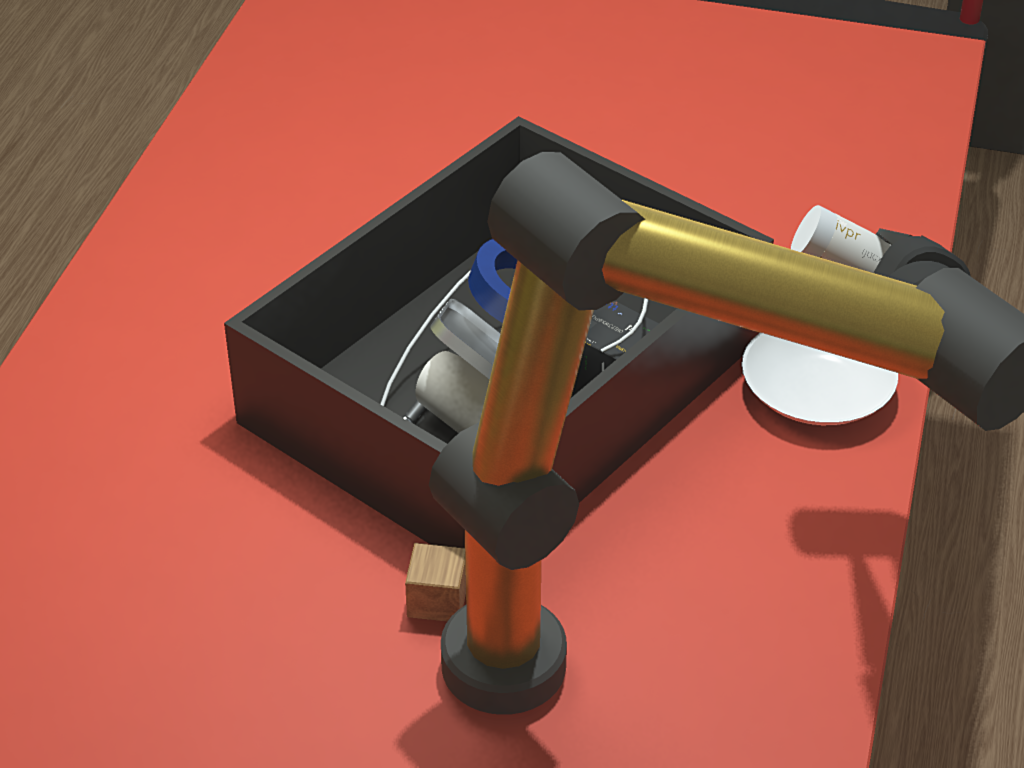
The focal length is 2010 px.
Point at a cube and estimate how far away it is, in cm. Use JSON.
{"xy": [435, 582], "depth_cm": 161.4}
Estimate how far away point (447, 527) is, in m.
1.67
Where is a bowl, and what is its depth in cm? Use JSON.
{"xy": [814, 382], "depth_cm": 184.8}
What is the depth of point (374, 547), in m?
1.70
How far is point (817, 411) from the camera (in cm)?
182.0
